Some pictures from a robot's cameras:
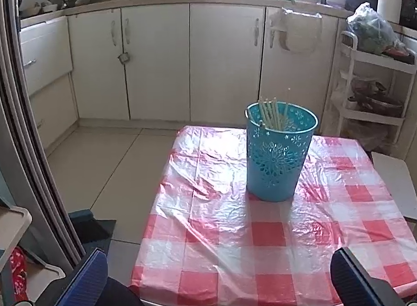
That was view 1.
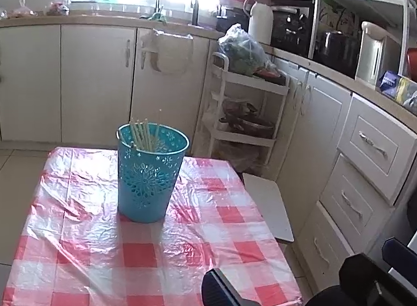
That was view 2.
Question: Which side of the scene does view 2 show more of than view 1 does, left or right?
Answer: right

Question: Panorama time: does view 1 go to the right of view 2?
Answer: no

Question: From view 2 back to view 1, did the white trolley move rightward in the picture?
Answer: yes

